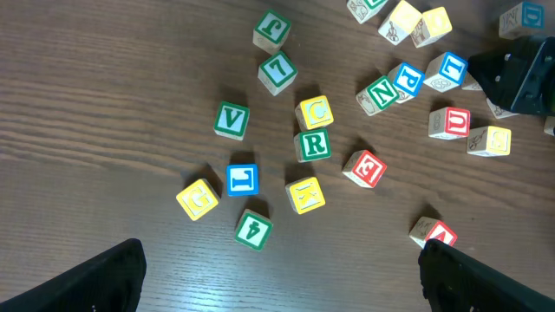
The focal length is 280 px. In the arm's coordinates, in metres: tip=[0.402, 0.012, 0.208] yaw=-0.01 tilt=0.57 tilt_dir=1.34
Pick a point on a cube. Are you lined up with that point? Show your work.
Cube: pixel (197, 198)
Going straight down, the gripper lands at: (250, 206)
Error right in the image ≈ -0.052 m
Error up in the image ≈ 0.010 m
Image right, in the arm's axes = (cos(yaw), sin(yaw)) = (cos(-0.01), sin(-0.01)) = (1.000, -0.010)
Image up, in the arm's axes = (-sin(yaw), cos(yaw)) = (0.010, 1.000)
Move = error right * image right + error up * image up = -0.052 * (1.000, -0.010) + 0.010 * (0.010, 1.000) = (-0.052, 0.011) m
Goal = tip + move = (0.402, 0.012) + (-0.052, 0.011) = (0.350, 0.023) m
Length of the move = sqrt((-0.052)^2 + 0.011^2) = 0.053 m
Lined up (within 0.02 m)? 0.053 >= 0.02, so no
